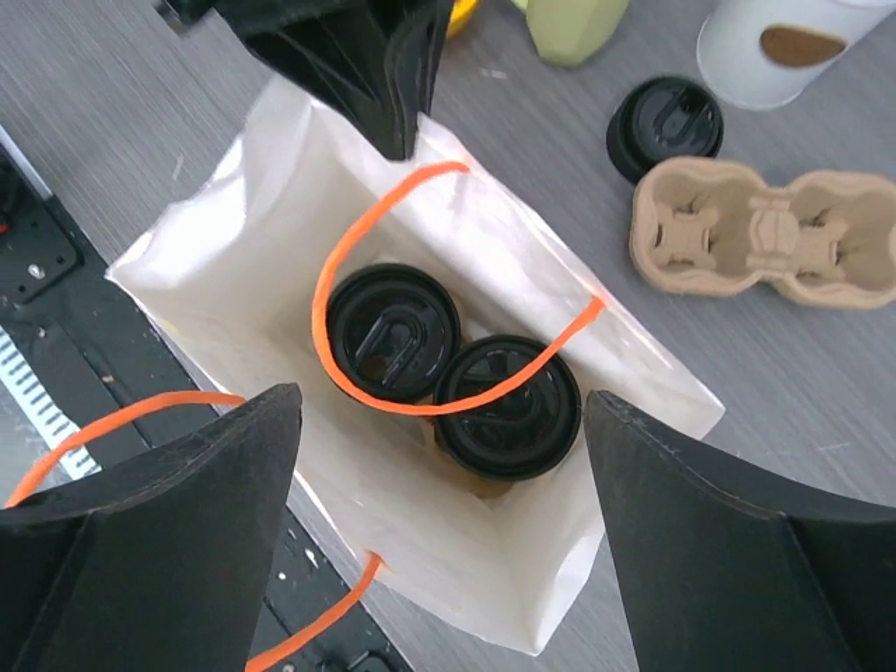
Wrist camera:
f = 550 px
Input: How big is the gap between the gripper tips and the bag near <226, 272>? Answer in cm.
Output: ~15.7 cm
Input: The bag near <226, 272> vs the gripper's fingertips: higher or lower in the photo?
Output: higher
